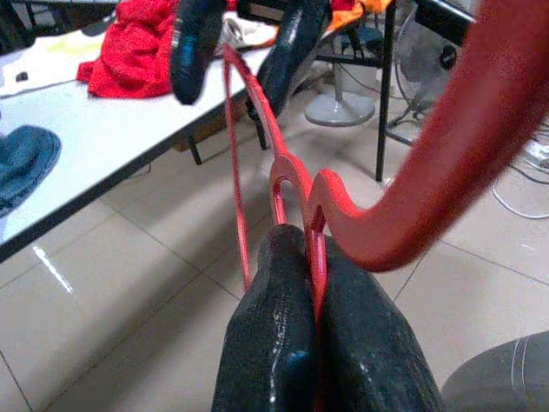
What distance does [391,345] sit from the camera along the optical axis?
0.06m

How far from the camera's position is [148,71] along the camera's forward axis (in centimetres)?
52.6

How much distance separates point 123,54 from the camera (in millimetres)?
580

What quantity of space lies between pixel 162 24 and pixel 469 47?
0.70m

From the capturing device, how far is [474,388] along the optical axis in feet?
1.30

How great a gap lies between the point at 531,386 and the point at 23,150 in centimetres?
56.9

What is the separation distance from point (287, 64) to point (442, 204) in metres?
0.11

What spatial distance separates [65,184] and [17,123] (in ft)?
0.74

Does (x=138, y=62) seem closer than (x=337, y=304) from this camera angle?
No

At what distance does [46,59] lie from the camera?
0.70 meters

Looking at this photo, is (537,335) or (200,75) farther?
(537,335)

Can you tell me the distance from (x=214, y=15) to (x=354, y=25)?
68.7cm

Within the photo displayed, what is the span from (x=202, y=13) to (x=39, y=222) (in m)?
0.27

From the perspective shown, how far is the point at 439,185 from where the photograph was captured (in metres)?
0.05

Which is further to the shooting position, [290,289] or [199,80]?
[199,80]

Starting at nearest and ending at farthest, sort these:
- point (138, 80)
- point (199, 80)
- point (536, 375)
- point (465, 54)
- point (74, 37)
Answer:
1. point (465, 54)
2. point (199, 80)
3. point (536, 375)
4. point (138, 80)
5. point (74, 37)

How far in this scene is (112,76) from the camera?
1.812ft

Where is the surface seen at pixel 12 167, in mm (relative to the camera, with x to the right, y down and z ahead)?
(-275, -41, 371)

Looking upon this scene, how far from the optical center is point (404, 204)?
0.06 meters

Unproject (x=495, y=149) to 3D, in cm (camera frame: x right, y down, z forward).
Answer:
(3.4, -0.9, 5.3)

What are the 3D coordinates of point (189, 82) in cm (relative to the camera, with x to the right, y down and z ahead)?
(-3.4, -5.0, 14.3)

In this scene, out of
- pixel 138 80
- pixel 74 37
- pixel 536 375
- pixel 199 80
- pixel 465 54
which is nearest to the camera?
pixel 465 54

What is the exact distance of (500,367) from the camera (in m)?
0.36
